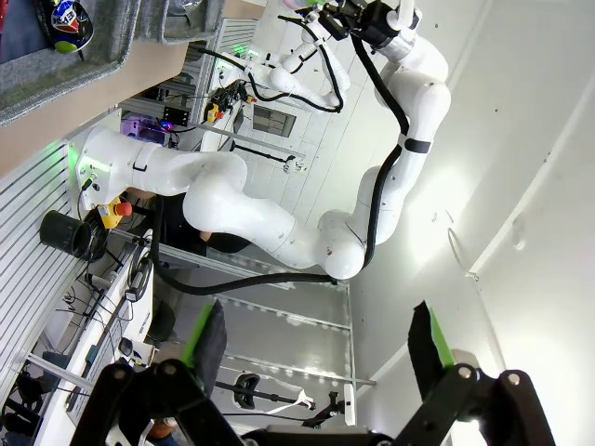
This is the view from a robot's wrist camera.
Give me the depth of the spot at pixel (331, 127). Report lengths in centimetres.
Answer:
The spot at pixel (331, 127) sits about 329.0cm away.
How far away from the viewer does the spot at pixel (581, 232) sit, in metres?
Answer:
The camera is 1.240m from the spot at pixel (581, 232).
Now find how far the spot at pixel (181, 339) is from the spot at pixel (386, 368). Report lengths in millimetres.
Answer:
Estimated: 1822mm.
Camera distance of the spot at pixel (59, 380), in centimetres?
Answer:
Its depth is about 60.1cm.
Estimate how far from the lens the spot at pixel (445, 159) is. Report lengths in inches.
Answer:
It's 108.9in away.
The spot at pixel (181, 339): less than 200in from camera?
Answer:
Yes
